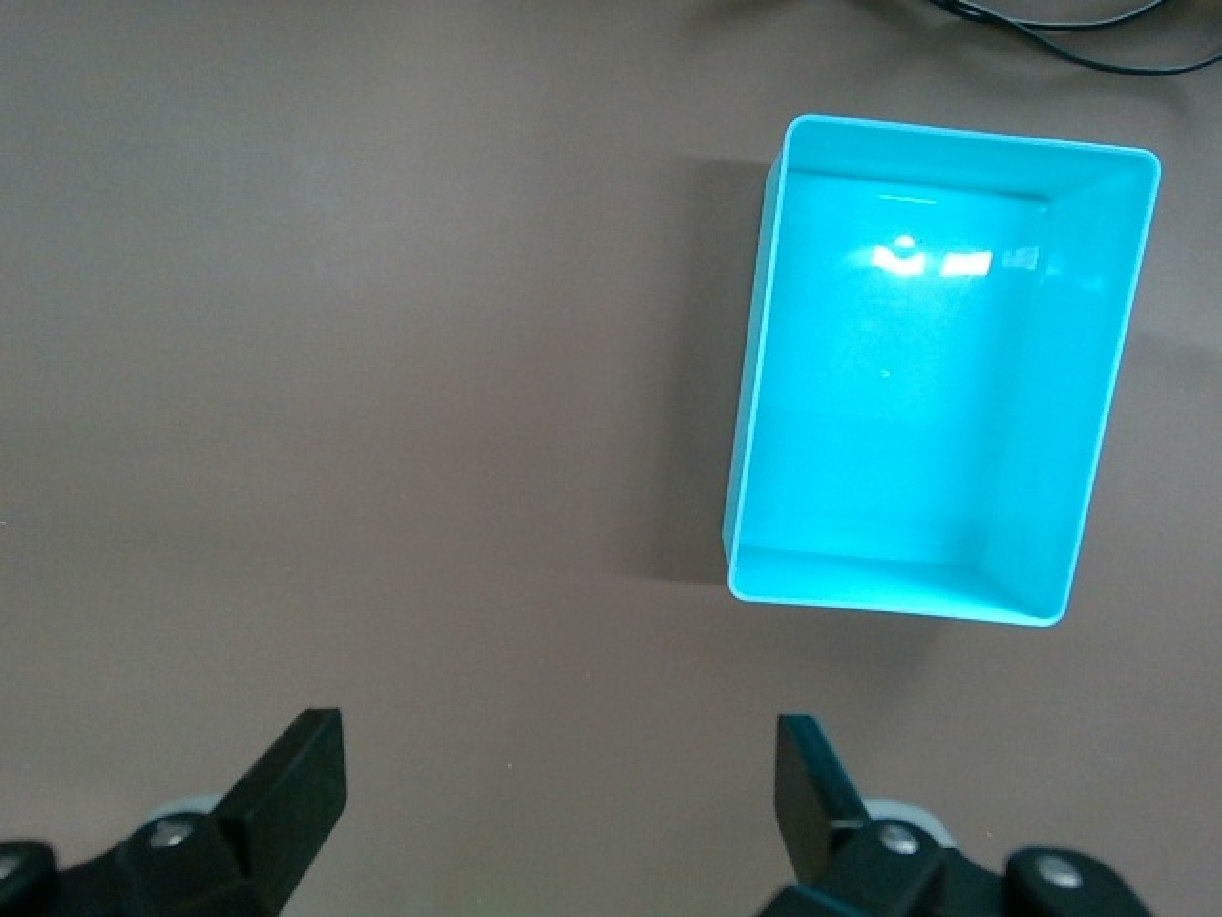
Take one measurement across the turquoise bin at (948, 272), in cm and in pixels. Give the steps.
Real size ~ 31.8 cm
Edges: (908, 613), (968, 133)
Apparent size = sqrt((968 - 908)**2 + (613 - 133)**2) = 484 px
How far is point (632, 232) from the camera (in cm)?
56.8
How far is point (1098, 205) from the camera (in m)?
0.510
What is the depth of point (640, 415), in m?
0.593
